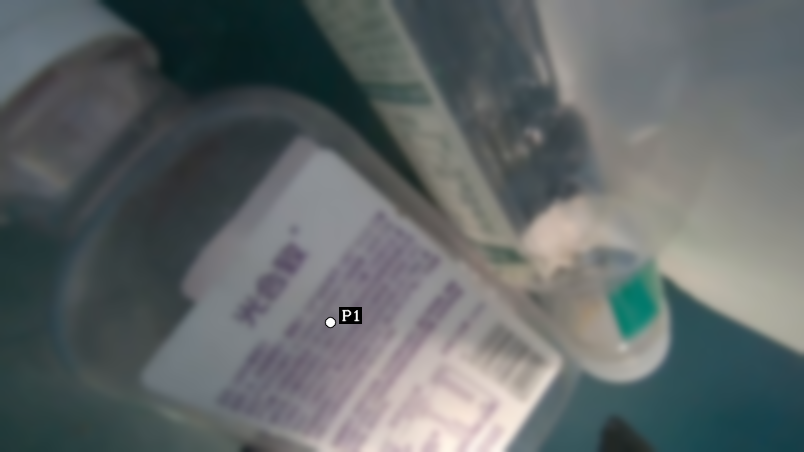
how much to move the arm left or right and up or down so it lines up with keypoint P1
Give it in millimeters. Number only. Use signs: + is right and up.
-23, 39
